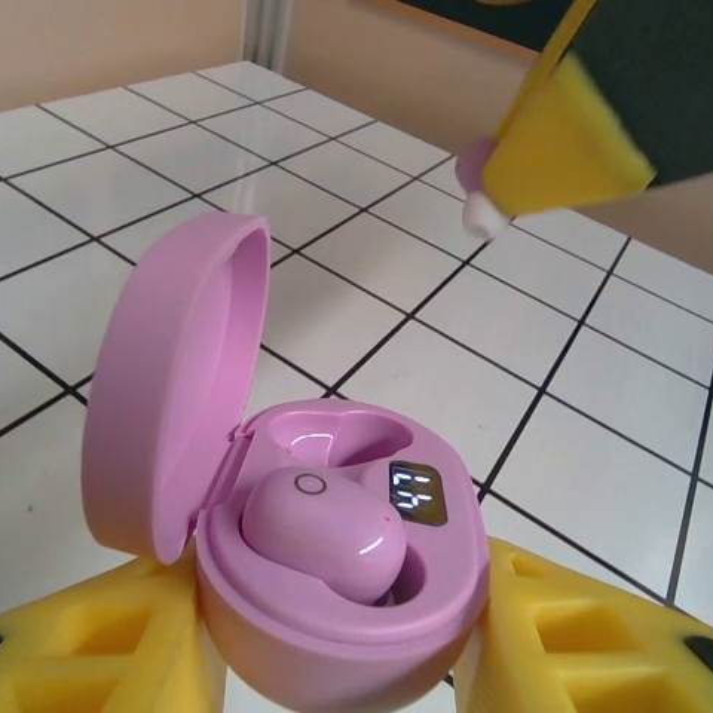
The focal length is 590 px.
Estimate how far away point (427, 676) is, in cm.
6.7
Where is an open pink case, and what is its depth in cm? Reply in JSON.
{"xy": [174, 386], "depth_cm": 5.6}
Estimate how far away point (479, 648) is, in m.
0.07
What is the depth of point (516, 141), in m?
0.14
